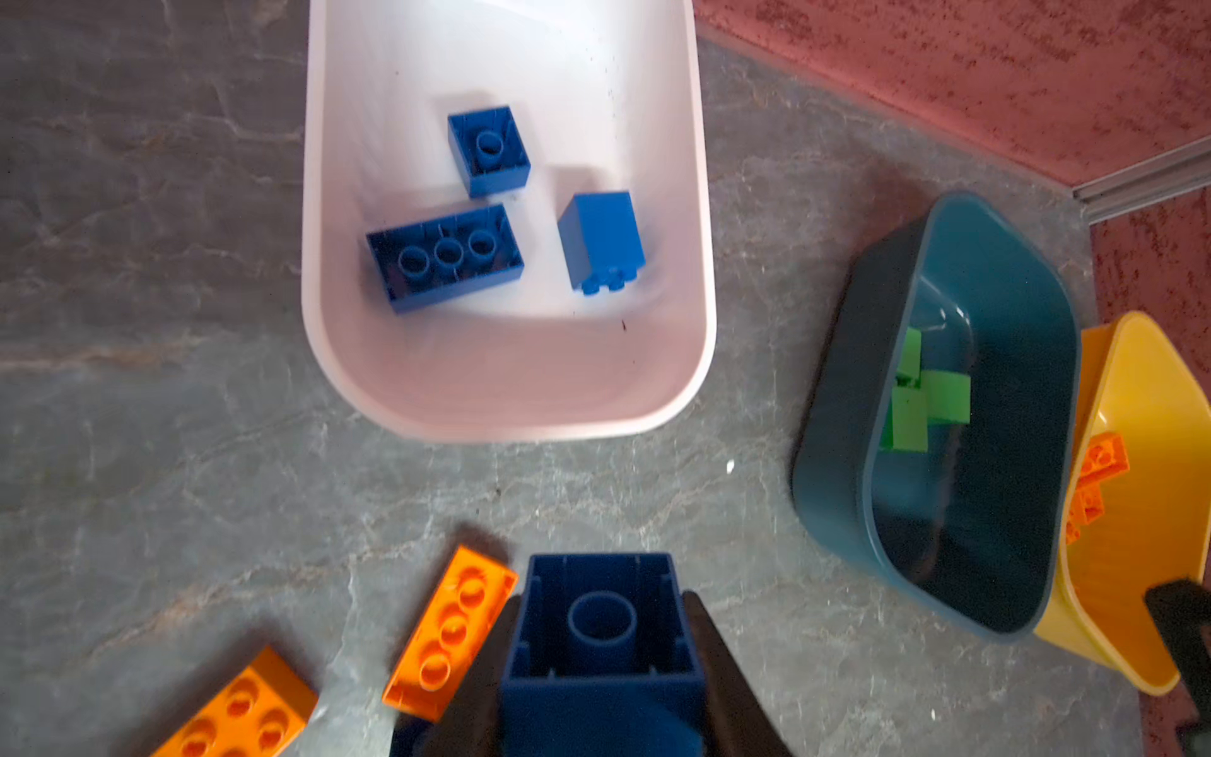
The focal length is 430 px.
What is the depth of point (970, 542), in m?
0.299
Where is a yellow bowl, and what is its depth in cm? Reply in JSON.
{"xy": [1104, 556], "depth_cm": 36.2}
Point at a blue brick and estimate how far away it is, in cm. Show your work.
Position in the image: (451, 256)
Opposite edges: (380, 275), (513, 237)
Span in pixels = √((513 − 380)² + (275 − 237)²) = 138 px
True span ≈ 6.4 cm
Depth = focal length × true span ÷ span in pixels = 430 × 6.4 ÷ 138 = 19.9 cm
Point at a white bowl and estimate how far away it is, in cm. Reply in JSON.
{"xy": [523, 361], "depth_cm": 22.8}
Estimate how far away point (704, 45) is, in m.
0.302
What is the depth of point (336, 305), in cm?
15.7
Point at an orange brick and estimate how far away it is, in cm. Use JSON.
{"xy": [477, 585], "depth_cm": 20.3}
